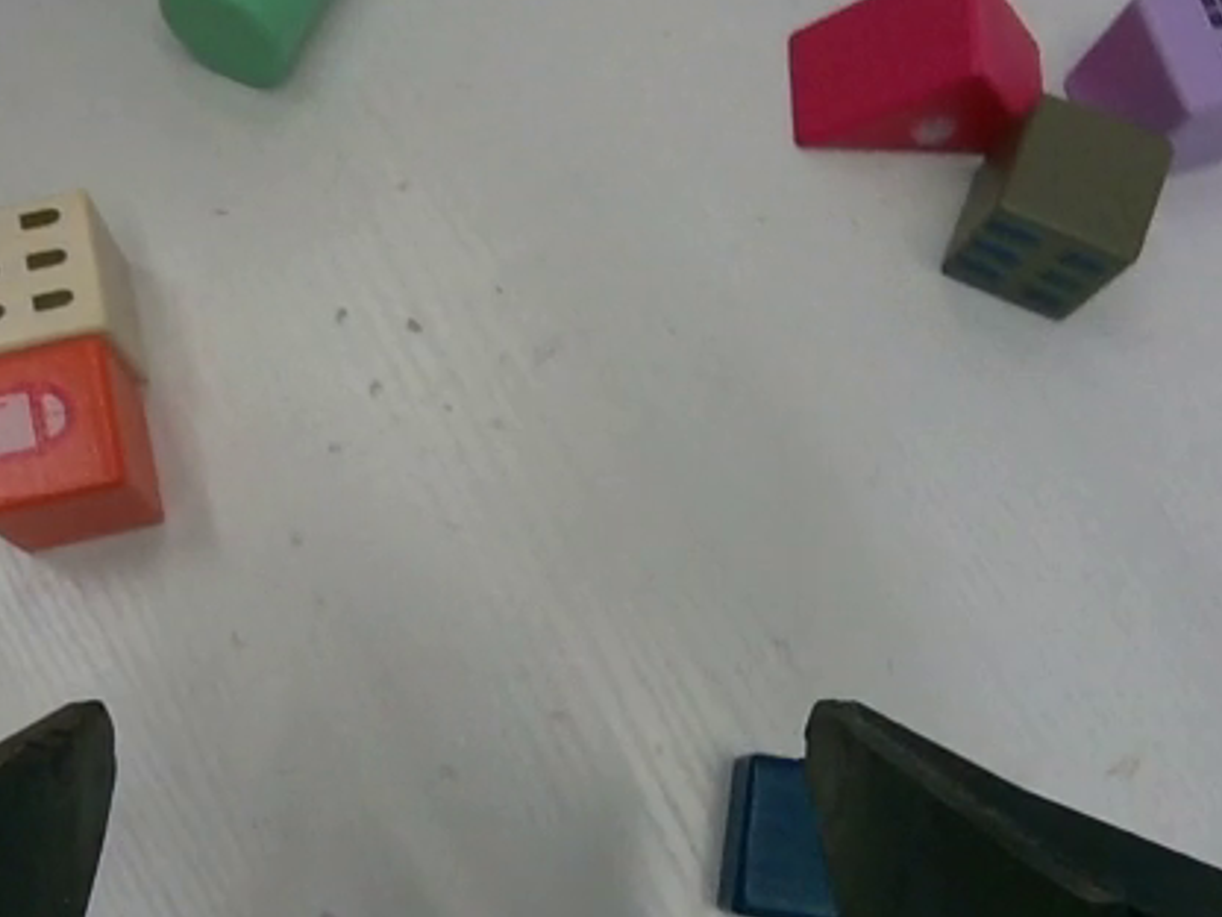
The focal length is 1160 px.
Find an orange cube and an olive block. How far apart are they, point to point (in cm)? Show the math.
Orange cube: pixel (54, 445), depth ≈ 20.8 cm
Olive block: pixel (1053, 204), depth ≈ 22.3 cm
Offset in the image plane ≈ 19.5 cm
Depth offset = 22.3 - 20.8 = 1.5 cm
Distance = √(offset in the image plane² + depth offset²) = √(19.5² + 1.5²) = 19.6 cm
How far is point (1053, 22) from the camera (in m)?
0.265
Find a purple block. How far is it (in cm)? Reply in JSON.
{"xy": [1191, 63], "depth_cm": 22.9}
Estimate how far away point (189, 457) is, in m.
0.238
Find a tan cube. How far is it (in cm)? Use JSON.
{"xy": [36, 277], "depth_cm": 21.5}
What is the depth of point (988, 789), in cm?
10.9
